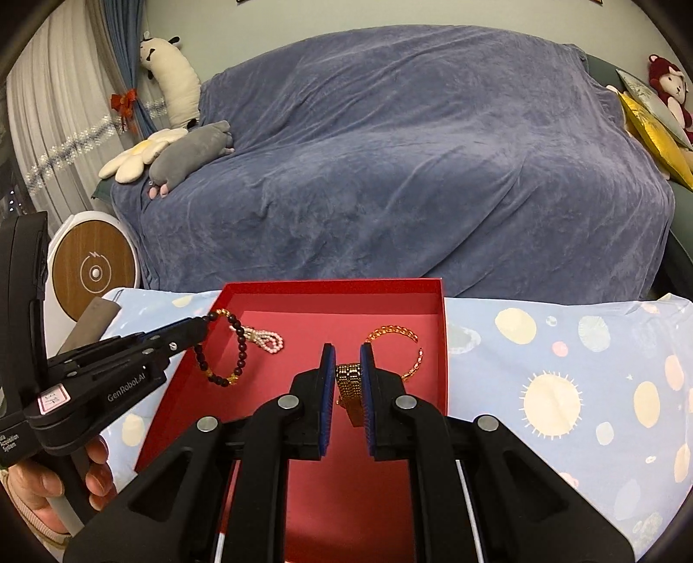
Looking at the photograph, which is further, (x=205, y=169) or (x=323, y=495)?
(x=205, y=169)

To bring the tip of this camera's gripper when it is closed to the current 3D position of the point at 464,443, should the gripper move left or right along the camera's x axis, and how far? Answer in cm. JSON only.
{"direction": "right", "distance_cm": 3.1}

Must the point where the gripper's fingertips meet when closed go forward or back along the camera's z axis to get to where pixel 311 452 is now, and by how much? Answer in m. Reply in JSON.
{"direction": "back", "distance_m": 0.068}

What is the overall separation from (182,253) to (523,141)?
1.26m

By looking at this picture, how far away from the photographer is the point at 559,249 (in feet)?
1.76

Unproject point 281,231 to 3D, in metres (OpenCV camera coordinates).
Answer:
(-0.191, -0.144, 0.759)

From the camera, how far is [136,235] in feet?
3.03

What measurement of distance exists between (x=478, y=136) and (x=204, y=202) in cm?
90.5

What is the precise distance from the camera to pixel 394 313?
0.885ft

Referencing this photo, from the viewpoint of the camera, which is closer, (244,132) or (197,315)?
(197,315)

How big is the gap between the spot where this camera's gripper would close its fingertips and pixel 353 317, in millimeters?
151

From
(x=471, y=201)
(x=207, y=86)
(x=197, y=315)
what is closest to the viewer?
(x=197, y=315)

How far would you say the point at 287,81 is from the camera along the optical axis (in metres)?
0.95

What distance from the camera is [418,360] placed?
8.90 inches

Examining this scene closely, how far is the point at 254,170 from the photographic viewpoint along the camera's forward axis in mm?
782

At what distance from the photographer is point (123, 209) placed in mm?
860

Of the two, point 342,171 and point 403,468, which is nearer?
point 403,468

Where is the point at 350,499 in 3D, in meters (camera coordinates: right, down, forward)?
(0.003, 0.166, 0.151)

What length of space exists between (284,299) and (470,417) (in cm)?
22.1

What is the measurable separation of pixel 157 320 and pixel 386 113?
93.0 cm

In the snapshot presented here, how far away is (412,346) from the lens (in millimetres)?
240

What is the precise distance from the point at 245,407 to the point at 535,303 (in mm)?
325

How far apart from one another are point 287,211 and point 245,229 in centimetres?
17.1

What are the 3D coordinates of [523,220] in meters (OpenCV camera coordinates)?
(0.443, -0.152, 0.551)

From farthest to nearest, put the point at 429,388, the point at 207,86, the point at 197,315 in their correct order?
1. the point at 207,86
2. the point at 197,315
3. the point at 429,388

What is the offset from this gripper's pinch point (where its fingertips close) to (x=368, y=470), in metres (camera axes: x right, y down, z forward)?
(0.016, 0.110, 0.038)

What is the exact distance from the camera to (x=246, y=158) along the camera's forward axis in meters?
0.90
